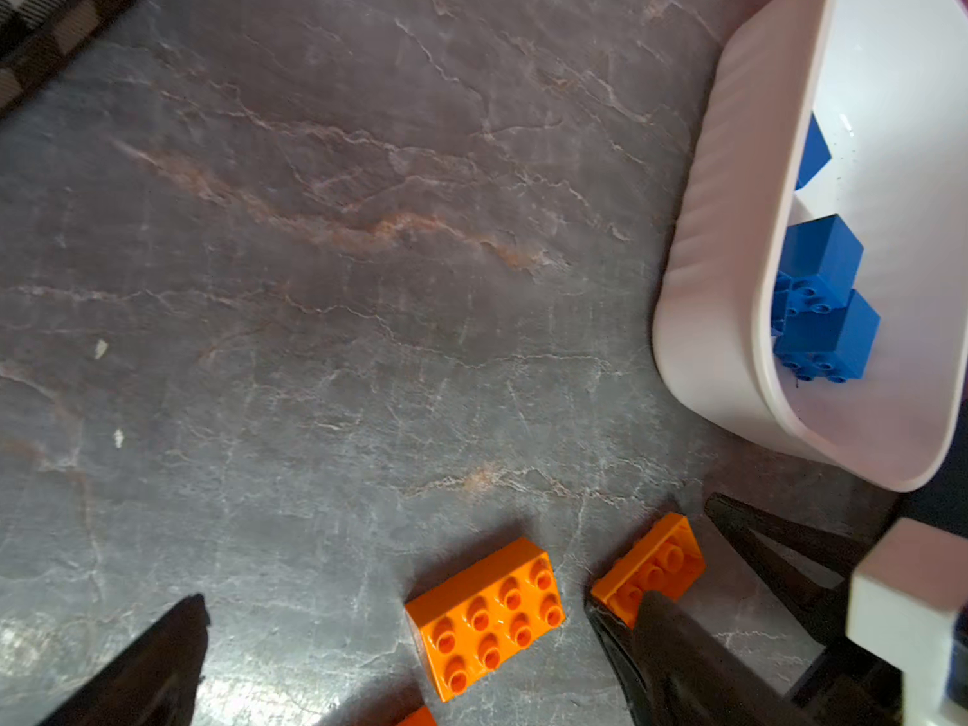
Input: If the orange brick at (492, 610) slides right in the image, does the sideways gap between it and the blue brick at (826, 343) get smaller?
Output: Yes
Input: Suppose the robot picks up the blue brick at (826, 343), then the orange brick at (492, 610). Which way does its hand move between the picks, left or right?
Output: Left
